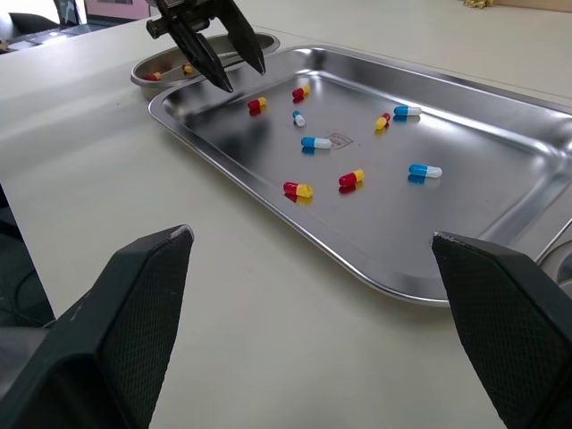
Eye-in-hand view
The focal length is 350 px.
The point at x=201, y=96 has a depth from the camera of 0.328 meters.
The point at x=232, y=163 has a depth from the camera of 0.223 meters.
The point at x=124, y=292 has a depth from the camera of 0.063 meters.
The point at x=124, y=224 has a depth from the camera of 0.228 meters.
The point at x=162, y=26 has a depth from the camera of 0.312 meters.
